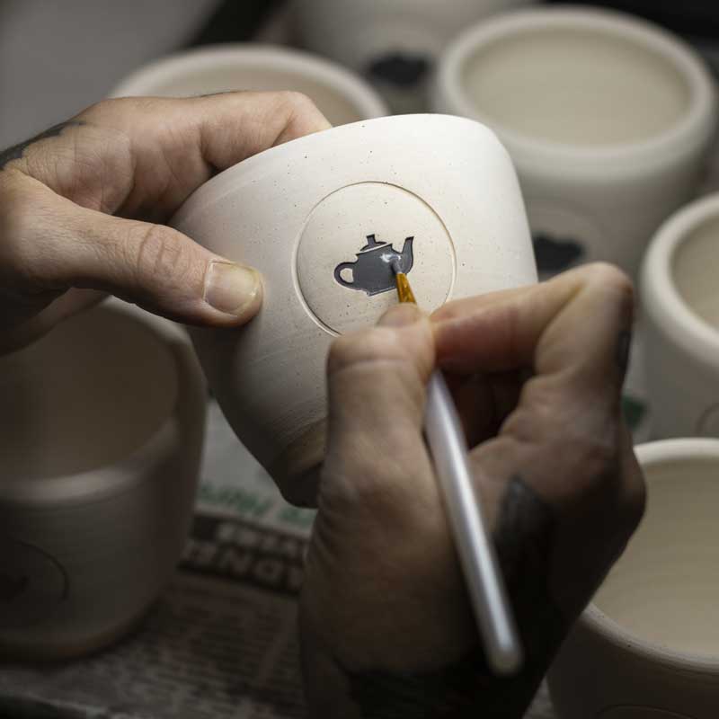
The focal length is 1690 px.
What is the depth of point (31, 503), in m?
0.511
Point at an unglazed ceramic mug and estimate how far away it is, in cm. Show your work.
Location: (345, 261)
Opposite edges: (218, 398), (474, 123)
Apparent size = √((474 - 218)² + (398 - 123)²) = 376 px
Real size ≈ 9.9 cm
Distance from the camera = focal length · real size / apparent size = 1690 · 9.9 / 376 = 44.5 cm
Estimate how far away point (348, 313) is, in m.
0.437
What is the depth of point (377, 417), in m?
0.401
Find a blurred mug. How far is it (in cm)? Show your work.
Location: (256, 75)
Opposite edges: (132, 73), (372, 89)
Apparent size = √((372 - 132)² + (89 - 73)²) = 241 px
Real size ≈ 9.8 cm
Distance from the camera = focal length · real size / apparent size = 1690 · 9.8 / 241 = 68.7 cm
